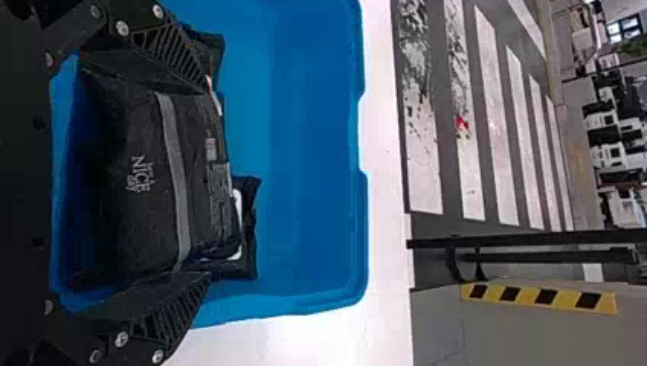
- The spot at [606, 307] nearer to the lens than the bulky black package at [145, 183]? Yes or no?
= No.
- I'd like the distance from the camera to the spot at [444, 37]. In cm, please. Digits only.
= 266
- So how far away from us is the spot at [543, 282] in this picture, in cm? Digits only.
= 211
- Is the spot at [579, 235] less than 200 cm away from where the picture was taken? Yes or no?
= Yes.
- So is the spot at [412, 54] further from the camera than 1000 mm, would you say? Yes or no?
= Yes.
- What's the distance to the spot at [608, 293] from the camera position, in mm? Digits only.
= 1703
